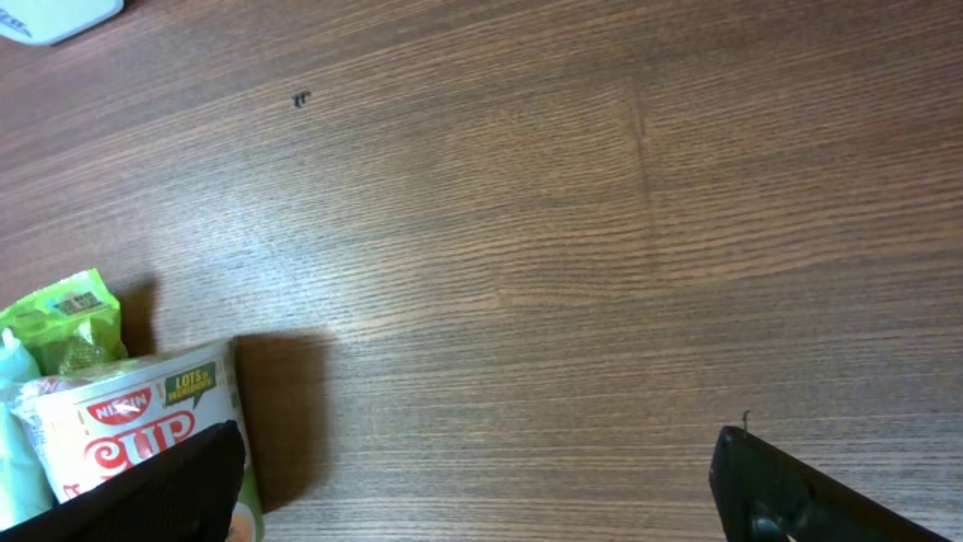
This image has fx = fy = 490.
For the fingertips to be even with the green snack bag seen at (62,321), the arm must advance 6 inches.
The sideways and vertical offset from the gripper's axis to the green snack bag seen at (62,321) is 9 inches to the left and 3 inches down.
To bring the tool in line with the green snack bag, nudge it left.
